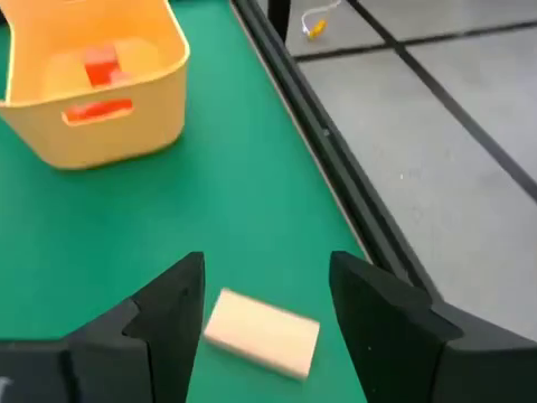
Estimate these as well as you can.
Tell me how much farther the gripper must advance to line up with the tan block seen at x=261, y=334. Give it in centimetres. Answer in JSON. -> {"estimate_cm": 6.9}
